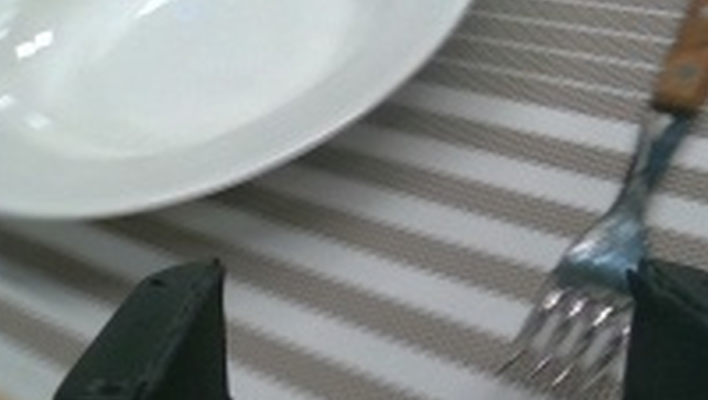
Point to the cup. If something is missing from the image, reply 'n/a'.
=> n/a
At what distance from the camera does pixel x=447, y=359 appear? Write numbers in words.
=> Nineteen centimetres
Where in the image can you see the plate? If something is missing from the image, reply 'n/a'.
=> x=196, y=15
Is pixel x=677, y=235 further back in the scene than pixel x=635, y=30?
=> No
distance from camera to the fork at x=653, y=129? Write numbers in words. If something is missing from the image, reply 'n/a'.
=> Twenty-two centimetres
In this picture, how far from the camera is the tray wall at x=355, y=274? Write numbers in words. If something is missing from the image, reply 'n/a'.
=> n/a
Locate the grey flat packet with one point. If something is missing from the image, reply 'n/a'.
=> n/a
